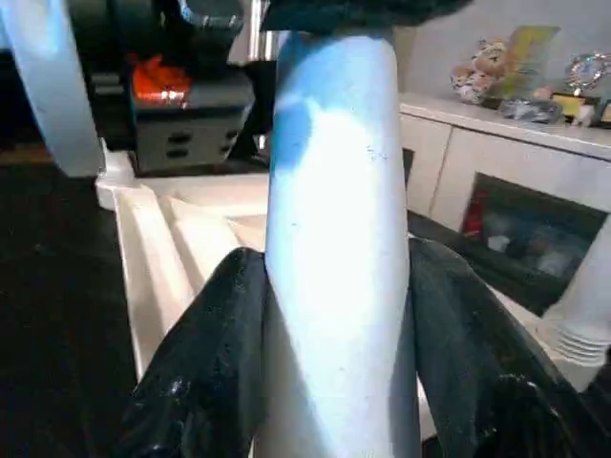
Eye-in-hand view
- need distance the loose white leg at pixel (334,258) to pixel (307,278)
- 0.8 centimetres
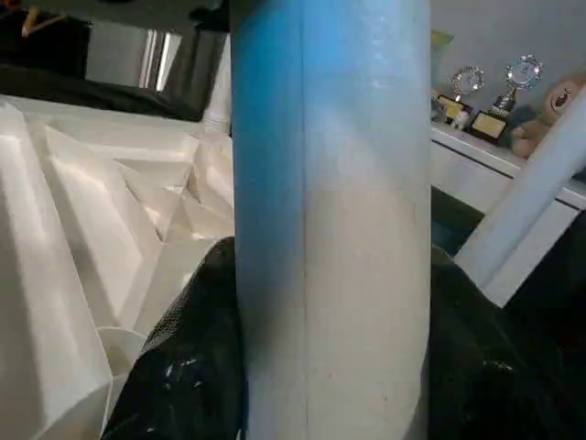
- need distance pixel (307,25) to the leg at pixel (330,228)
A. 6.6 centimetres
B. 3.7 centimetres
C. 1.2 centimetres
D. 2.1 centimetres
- B.
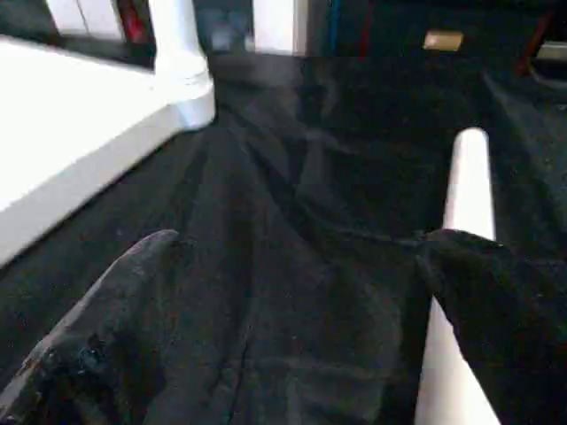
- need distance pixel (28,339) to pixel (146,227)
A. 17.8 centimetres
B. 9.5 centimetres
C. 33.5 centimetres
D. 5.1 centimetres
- B.
